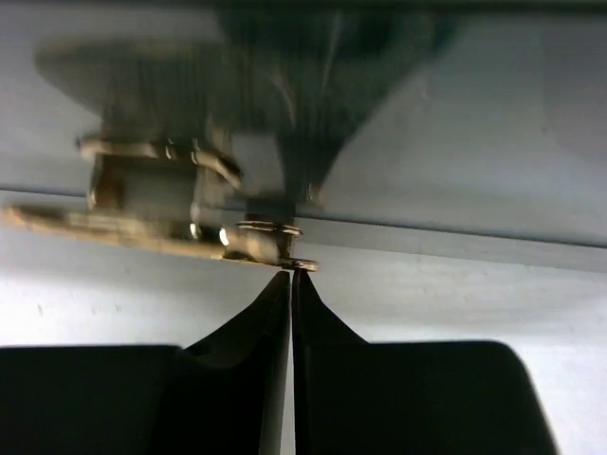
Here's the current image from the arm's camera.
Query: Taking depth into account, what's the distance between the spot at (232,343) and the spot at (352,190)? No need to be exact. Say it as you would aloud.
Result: Seven centimetres.
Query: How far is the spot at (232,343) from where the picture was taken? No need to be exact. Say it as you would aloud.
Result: Eight centimetres.
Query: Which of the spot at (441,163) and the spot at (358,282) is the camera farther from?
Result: The spot at (358,282).
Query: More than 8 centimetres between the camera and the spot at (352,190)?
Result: Yes.
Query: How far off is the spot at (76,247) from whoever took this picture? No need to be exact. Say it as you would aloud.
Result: Nineteen centimetres.
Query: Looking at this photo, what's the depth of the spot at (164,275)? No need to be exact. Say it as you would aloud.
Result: Nineteen centimetres.
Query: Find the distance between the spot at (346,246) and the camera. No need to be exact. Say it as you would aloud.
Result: Eighteen centimetres.
